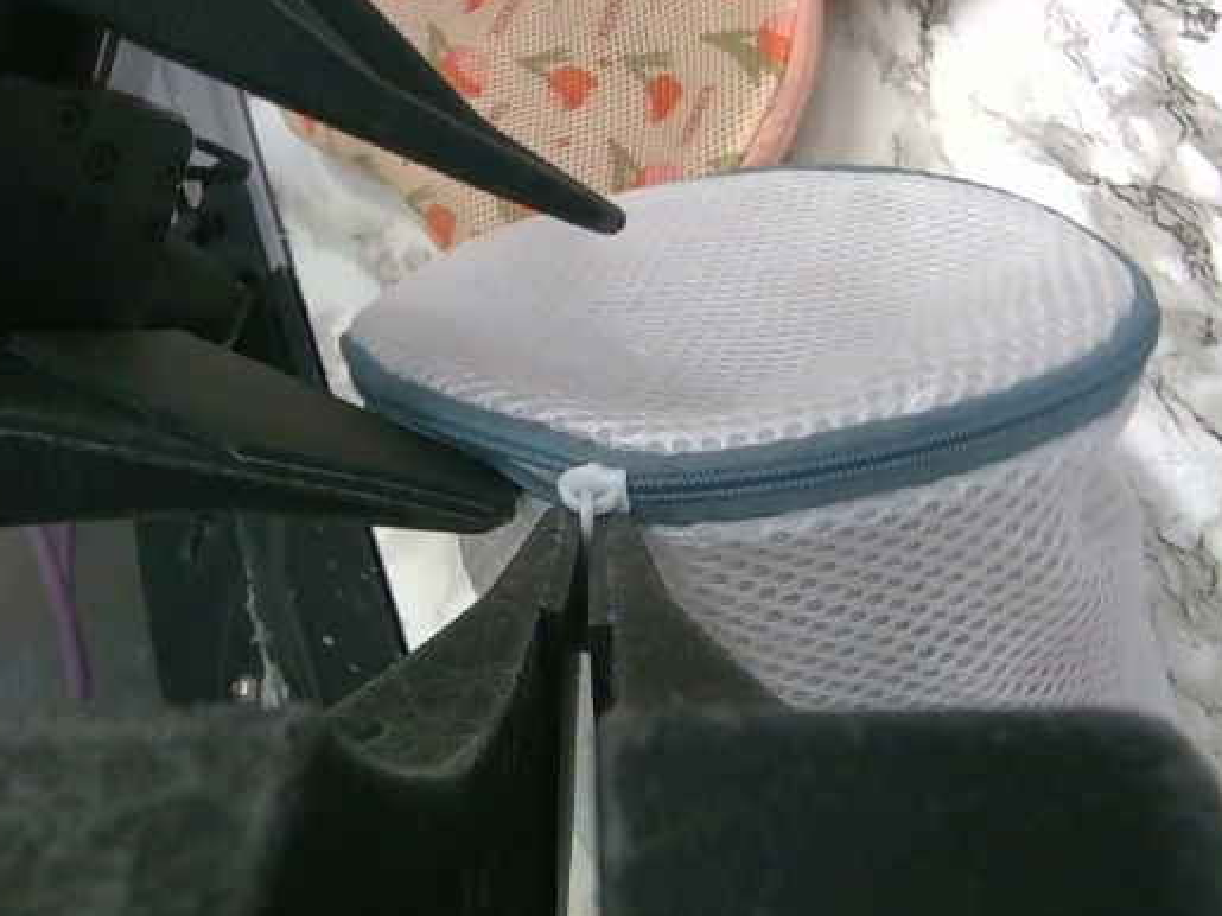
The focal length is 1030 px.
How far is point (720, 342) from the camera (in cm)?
16.6
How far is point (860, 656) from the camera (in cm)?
15.4
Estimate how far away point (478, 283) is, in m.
0.195
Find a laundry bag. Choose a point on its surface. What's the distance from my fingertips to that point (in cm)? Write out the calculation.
Where the fingertips would meet: at (586, 528), depth ≈ 14.9 cm
Laundry bag: at (817, 371), depth ≈ 15.6 cm
Forward = object depth - fingertip depth = 15.6 - 14.9 = 0.7 cm
Right of the fingertips ≈ 3.5 cm
Down from the fingertips ≈ -2.3 cm
Total distance = √(forward² + right² + down²) = √(0.7² + 3.5² + (-2.3)²) = 4.2 cm
